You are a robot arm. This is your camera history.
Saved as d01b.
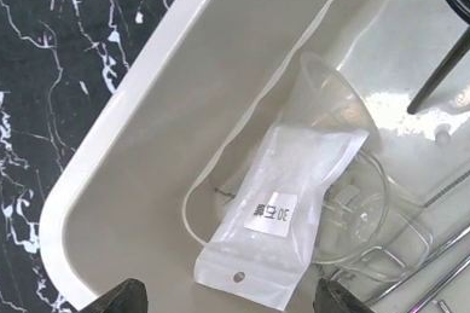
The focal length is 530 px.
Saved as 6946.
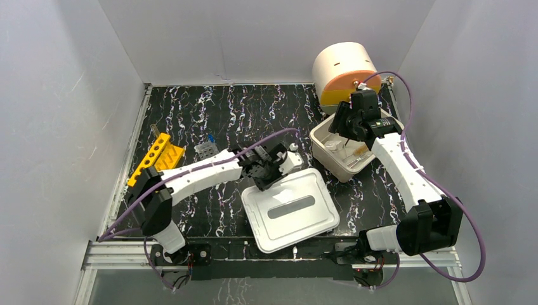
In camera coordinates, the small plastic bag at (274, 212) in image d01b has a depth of 24.4cm.
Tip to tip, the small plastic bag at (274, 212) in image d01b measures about 9.2cm.
